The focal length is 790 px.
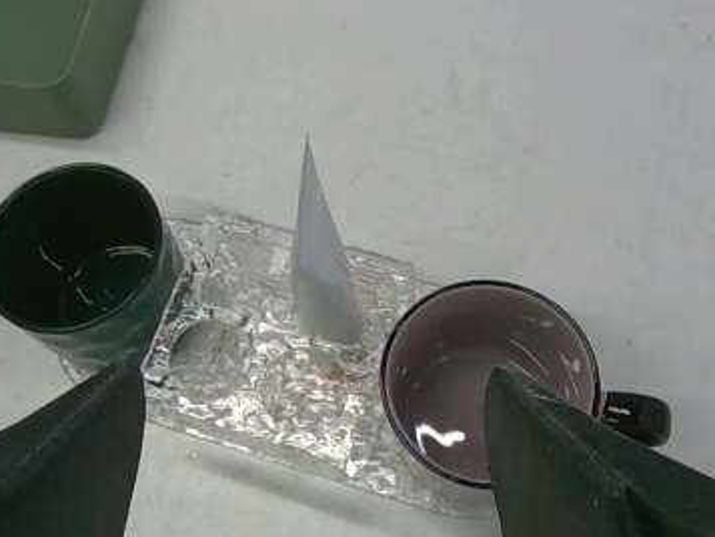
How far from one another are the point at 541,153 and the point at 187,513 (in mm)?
283

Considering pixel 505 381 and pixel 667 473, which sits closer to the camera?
pixel 667 473

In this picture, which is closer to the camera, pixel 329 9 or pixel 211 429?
pixel 211 429

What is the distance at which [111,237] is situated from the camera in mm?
434

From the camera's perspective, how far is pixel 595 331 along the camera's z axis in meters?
0.423

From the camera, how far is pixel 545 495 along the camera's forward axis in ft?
0.361

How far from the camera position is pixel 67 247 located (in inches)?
16.63

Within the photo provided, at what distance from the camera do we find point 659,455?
0.327 feet

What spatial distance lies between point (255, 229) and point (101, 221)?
0.107m

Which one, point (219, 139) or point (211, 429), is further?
point (219, 139)

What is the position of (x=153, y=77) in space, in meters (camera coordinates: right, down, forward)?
(-0.132, -0.124, 0.508)

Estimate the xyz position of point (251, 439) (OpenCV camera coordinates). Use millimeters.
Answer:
(-56, 90, 409)

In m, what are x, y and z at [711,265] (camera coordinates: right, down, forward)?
(0.192, -0.002, 0.434)

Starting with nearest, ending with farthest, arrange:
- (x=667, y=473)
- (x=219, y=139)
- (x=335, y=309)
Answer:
1. (x=667, y=473)
2. (x=335, y=309)
3. (x=219, y=139)

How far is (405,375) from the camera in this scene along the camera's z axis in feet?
1.203

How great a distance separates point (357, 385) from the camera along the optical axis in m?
0.415

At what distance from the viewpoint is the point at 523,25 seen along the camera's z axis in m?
0.505

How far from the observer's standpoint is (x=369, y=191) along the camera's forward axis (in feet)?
1.525

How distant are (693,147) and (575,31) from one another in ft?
0.342

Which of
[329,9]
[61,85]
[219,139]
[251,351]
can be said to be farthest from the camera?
[329,9]

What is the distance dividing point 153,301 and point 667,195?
0.951 feet

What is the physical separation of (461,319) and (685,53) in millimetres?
250
